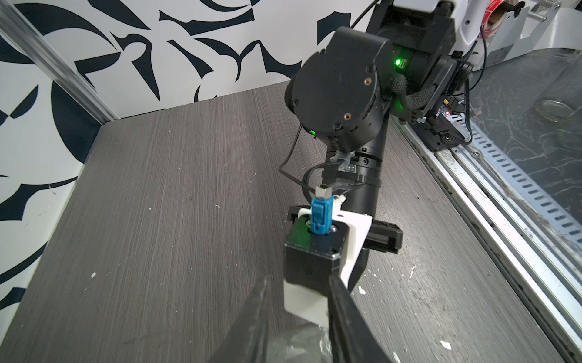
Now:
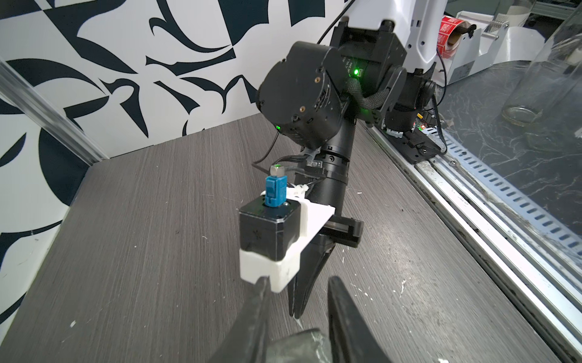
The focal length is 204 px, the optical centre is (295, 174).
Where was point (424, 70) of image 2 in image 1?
[463, 53]
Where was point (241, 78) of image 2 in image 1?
[258, 44]
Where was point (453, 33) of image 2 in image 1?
[496, 10]
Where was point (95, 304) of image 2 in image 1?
[113, 259]
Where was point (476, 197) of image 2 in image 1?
[495, 192]
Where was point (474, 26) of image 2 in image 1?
[522, 4]
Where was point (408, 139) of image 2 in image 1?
[431, 126]
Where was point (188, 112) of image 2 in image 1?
[201, 76]
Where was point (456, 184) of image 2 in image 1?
[476, 176]
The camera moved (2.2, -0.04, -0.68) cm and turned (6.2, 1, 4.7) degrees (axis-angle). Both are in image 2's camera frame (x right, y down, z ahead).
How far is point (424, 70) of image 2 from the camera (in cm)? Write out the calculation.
In image 1: (463, 53)
Lens distortion: small, but non-square pixels can throw off triangulation
Estimated depth ~ 33.3 cm
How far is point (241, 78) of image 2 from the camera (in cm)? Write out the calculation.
In image 1: (258, 44)
Lens distortion: small, but non-square pixels can throw off triangulation
Estimated depth ~ 56.7 cm
